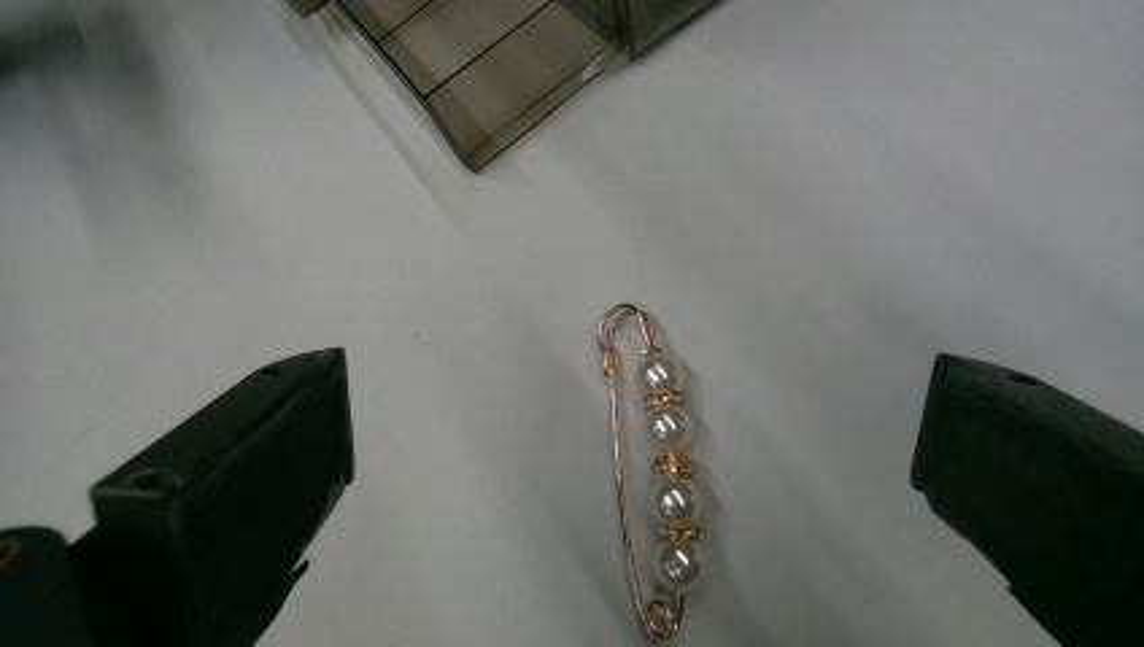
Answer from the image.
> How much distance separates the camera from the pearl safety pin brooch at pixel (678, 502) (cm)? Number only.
12.6
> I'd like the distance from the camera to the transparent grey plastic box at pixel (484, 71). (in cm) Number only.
19.9
